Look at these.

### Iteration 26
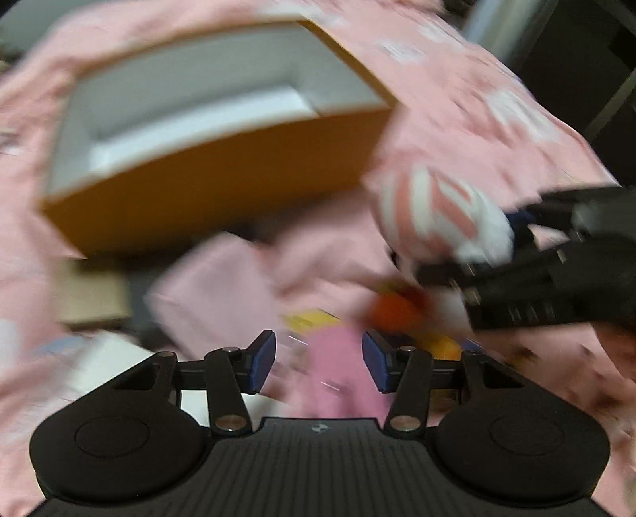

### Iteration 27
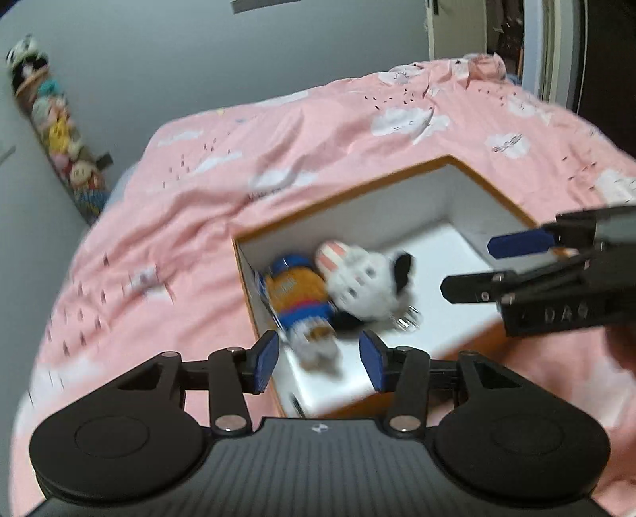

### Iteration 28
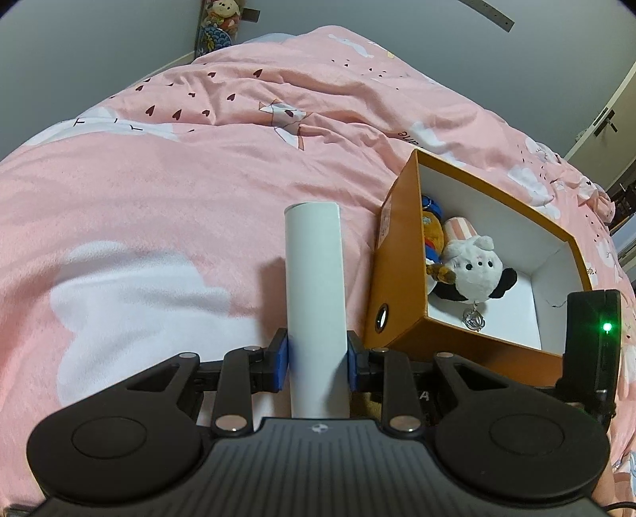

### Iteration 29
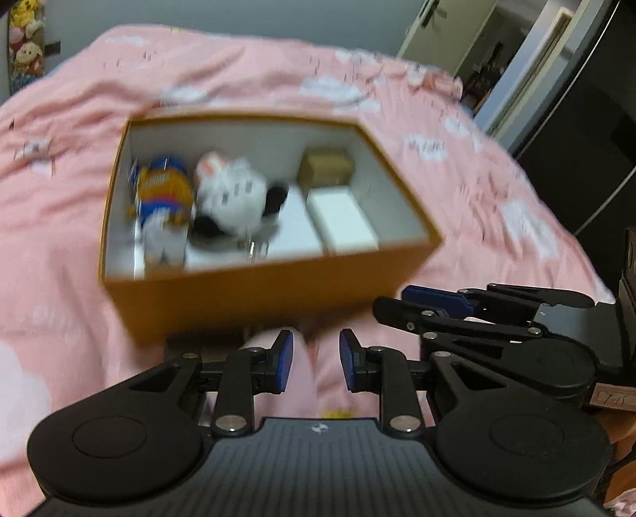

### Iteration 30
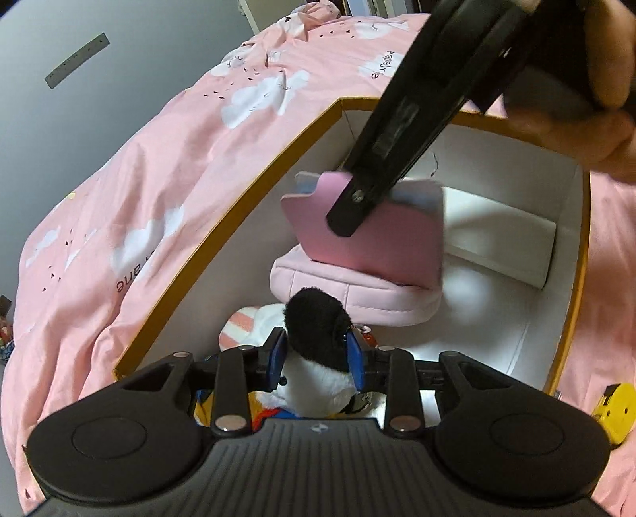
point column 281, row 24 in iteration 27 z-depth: 53.4 inches.
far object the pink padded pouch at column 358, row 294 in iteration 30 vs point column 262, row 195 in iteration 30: Point column 262, row 195 in iteration 30.
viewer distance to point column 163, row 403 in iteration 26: 2.4 inches.
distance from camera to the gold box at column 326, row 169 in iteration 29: 14.8 inches.
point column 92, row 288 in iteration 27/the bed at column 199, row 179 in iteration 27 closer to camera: Point column 92, row 288 in iteration 27.
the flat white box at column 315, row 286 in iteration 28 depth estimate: 5.0 inches.
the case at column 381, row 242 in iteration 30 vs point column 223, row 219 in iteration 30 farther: Point column 223, row 219 in iteration 30.
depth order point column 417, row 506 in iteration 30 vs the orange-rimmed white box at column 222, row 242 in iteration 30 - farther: The orange-rimmed white box at column 222, row 242 in iteration 30.
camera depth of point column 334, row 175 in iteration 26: 10.6 inches.
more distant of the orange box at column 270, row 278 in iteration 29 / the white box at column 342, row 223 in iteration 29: The white box.
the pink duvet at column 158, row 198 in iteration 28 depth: 6.9 inches.
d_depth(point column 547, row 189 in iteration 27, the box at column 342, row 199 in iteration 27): 2.6 inches.
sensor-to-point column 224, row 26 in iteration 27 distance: 50.1 inches.
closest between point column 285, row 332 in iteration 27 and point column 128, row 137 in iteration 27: Point column 285, row 332 in iteration 27.
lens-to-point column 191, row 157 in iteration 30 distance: 16.1 inches.
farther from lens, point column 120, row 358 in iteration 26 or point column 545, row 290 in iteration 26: Point column 120, row 358 in iteration 26.
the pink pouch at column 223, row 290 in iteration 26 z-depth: 7.8 inches.
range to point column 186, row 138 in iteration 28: 11.4 inches.
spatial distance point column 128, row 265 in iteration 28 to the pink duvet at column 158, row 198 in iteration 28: 2.6 inches.
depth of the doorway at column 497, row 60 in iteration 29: 117.8 inches.
